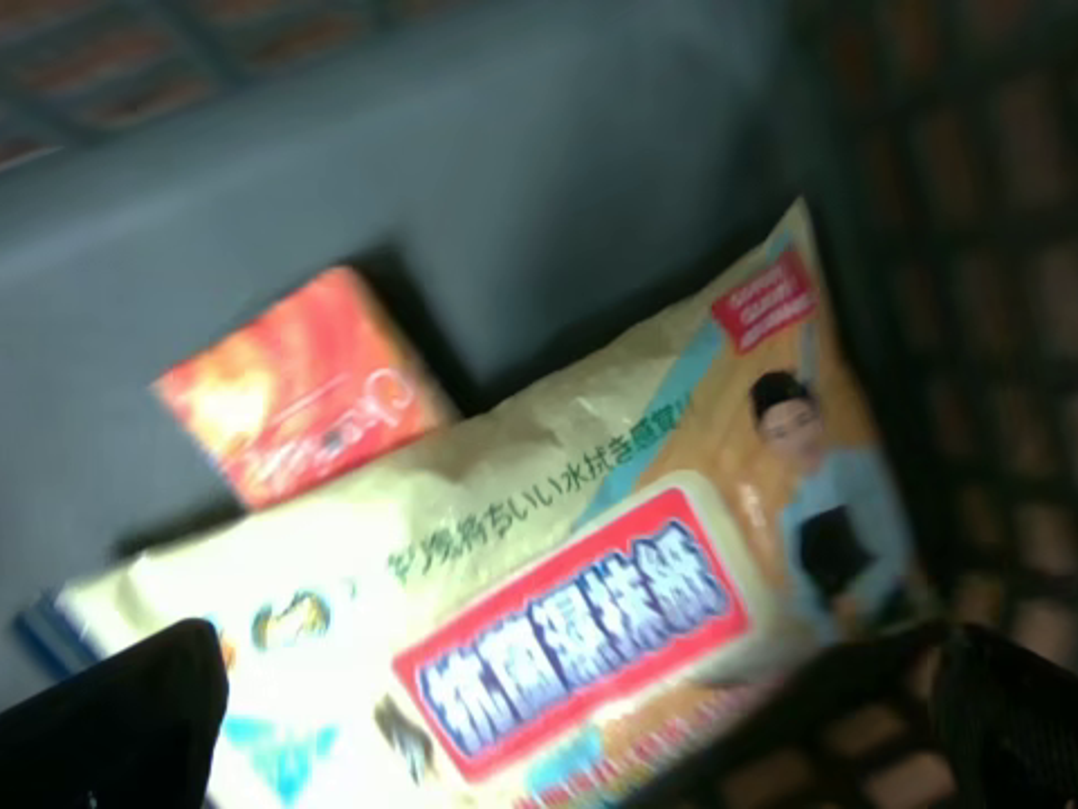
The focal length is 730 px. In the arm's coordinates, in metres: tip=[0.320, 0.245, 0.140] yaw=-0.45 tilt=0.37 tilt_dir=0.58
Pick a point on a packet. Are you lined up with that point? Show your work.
Packet: at (510, 614)
Going straight down, the gripper lands at: (502, 499)
Error right in the picture: about 0.002 m
Error up in the picture: about -0.029 m
Picture right, in the arm's axes = (cos(yaw), sin(yaw)) = (cos(-0.45), sin(-0.45)) = (0.900, -0.435)
Picture up, in the arm's axes = (-sin(yaw), cos(yaw)) = (0.435, 0.900)
Move = error right * picture right + error up * picture up = 0.002 * (0.900, -0.435) + (-0.029) * (0.435, 0.900) = (-0.011, -0.027) m
Target = tip + move = (0.320, 0.245) + (-0.011, -0.027) = (0.309, 0.218) m
Distance to move = sqrt((-0.011)^2 + (-0.027)^2) = 0.029 m
Lined up (within 0.02 m)? 0.029 >= 0.02, so no
